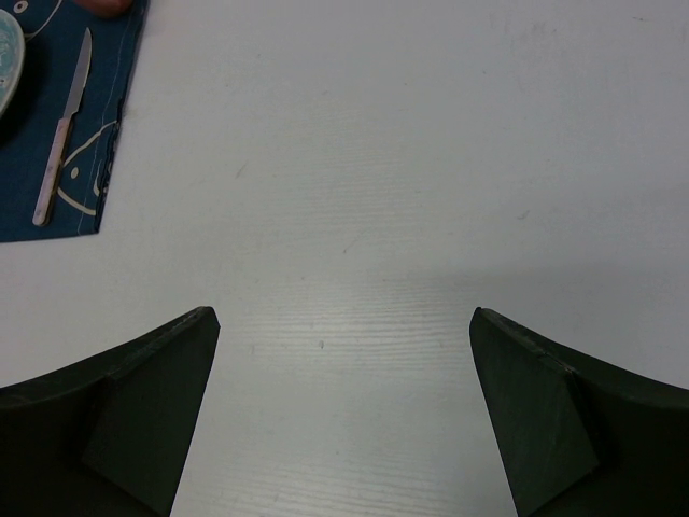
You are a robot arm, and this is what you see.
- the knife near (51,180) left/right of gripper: left
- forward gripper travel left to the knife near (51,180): 235 mm
